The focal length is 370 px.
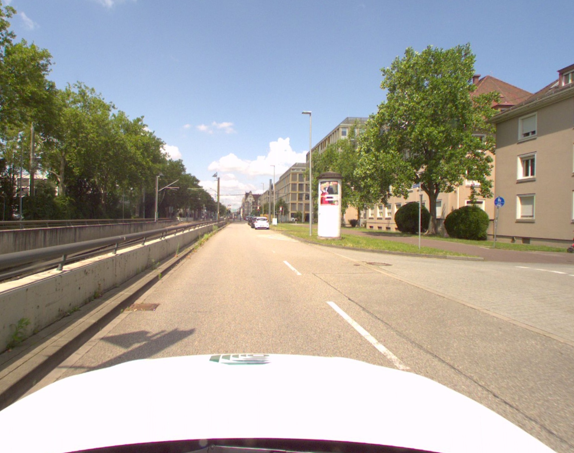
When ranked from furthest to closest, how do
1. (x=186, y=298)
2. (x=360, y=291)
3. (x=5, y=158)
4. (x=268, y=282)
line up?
(x=5, y=158) > (x=268, y=282) > (x=360, y=291) > (x=186, y=298)

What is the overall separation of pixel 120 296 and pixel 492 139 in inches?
1451

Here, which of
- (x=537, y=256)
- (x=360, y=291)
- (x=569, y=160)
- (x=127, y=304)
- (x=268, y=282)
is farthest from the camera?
(x=569, y=160)

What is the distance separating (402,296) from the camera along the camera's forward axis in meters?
7.63

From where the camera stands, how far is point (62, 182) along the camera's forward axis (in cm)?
4162

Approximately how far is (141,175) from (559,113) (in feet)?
157

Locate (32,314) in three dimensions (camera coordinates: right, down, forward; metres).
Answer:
(-3.02, 1.04, 3.97)

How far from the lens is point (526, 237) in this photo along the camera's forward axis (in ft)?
99.2

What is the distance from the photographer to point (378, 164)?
30173 millimetres

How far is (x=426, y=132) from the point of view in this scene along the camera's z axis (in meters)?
28.4

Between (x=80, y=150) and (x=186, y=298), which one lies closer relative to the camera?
(x=186, y=298)

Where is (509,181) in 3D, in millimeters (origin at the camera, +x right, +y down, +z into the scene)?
(17212, -3527, 31890)

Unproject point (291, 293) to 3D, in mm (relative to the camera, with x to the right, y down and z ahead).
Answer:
(34, 1370, 7766)

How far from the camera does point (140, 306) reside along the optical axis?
6.21 meters

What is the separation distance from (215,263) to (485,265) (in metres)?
10.1

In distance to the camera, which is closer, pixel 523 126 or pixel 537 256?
pixel 537 256

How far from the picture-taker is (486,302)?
737 centimetres

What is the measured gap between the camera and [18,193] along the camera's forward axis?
32105 mm

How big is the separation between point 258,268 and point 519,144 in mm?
27945

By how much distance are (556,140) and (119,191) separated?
2655 inches

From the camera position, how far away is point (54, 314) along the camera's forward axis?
4.46 meters

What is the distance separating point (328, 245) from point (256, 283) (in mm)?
11806
